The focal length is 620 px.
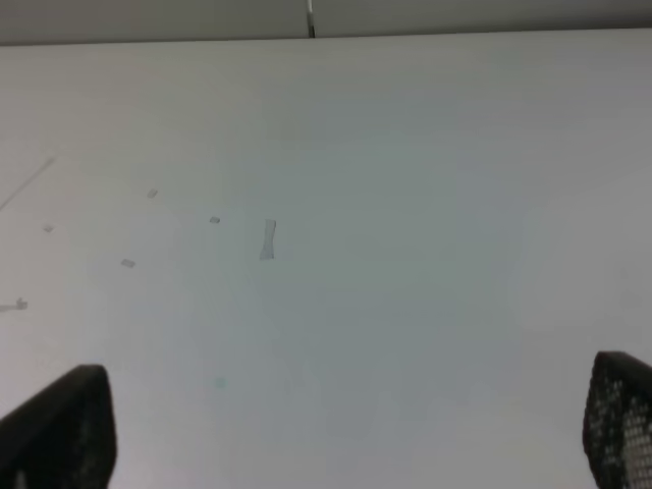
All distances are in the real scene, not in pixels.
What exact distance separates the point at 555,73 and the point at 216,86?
1.075ft

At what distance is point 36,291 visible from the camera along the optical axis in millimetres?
463

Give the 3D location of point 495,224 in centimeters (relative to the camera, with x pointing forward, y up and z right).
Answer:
(48.4, 1.6, 13.0)

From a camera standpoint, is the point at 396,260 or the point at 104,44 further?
the point at 104,44

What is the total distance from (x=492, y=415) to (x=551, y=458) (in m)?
0.04

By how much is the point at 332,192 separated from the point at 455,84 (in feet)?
0.59

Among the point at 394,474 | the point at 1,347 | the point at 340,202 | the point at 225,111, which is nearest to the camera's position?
the point at 394,474

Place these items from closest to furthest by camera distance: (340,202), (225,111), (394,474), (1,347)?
(394,474) → (1,347) → (340,202) → (225,111)

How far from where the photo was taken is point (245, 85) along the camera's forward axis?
24.11 inches

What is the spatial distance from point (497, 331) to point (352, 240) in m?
0.13

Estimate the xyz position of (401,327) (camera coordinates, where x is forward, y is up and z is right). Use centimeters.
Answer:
(43.0, -5.7, 5.1)

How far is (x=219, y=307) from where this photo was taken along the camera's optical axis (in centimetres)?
44.5

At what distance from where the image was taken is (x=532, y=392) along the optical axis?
1.289 feet

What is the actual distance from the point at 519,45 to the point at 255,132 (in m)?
0.28

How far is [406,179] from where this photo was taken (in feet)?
1.71

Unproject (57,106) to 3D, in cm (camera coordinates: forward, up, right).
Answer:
(60.4, 13.4, -26.1)

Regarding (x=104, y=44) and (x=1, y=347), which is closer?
(x=1, y=347)

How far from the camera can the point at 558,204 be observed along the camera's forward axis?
1.618 feet

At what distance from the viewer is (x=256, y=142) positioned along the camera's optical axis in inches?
22.01

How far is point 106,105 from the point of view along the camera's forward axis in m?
0.60

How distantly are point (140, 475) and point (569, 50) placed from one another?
54.2 cm

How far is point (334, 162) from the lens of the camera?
538 millimetres
